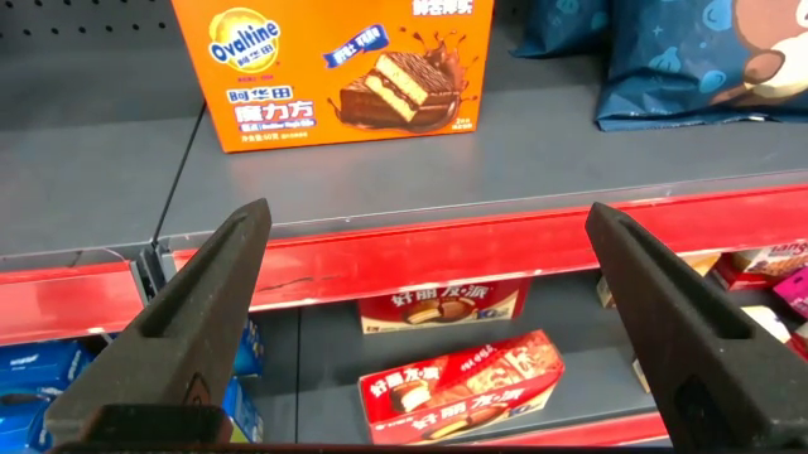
**Question:** Can you see whether the red shelf lip @ x=63, y=303 or the orange chocolate box @ x=450, y=395 is farther from the camera?
**Answer:** The orange chocolate box lies farther out.

**Question:** Please, the length of the orange chocolate box @ x=450, y=395?
**Answer:** It's about 243 mm long.

**Question:** Estimate the real-world distance between the red shelf lip @ x=63, y=303 and the orange chocolate box @ x=450, y=395.
**Answer:** That's roughly 382 mm.

